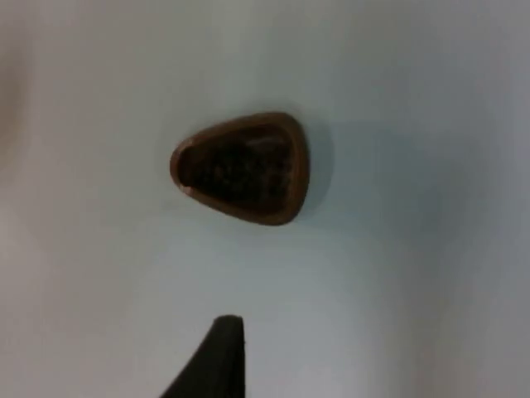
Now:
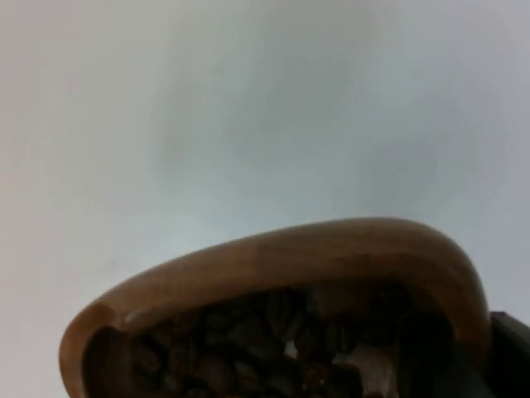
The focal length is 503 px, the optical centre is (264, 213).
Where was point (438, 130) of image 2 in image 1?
[428, 86]
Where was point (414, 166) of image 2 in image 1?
[408, 117]
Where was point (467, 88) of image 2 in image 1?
[452, 50]
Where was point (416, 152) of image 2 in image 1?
[410, 105]
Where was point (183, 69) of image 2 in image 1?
[216, 46]
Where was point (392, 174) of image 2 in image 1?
[389, 125]
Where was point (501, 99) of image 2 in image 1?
[482, 58]
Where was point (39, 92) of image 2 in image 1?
[107, 69]
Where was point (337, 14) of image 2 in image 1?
out of view
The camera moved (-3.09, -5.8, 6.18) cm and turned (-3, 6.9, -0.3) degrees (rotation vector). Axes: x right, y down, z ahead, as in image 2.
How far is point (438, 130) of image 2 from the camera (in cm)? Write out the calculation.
Match in image 1: (428, 86)
Lens distortion: small
Corrected for the turn = (428, 86) rotated by (3, -6.9, 0.3) degrees = (366, 63)
Parallax in x = 366 - 438 = -72 px
Pixels from centre = 366 - 264 = 102 px
Depth = (focal length * move right - pixels from centre * move ahead) / parallax = (503 * (-3.09) - 102 * 6.18) / (-72) = (-1554.27 - 630.36) / (-72) = -2184.63 / (-72) = 30.3 cm
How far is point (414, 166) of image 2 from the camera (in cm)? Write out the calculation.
Match in image 1: (408, 117)
Lens distortion: small
Corrected for the turn = (408, 117) rotated by (3, -6.9, 0.3) degrees = (346, 93)
Parallax in y = 93 - 166 = -73 px
Pixels from centre = 93 - 213 = -120 px
Depth = (focal length * move down - pixels from centre * move ahead) / parallax = (503 * (-5.8) - (-120) * 6.18) / (-73) = (-2917.4 - (-741.6)) / (-73) = -2175.8 / (-73) = 29.8 cm
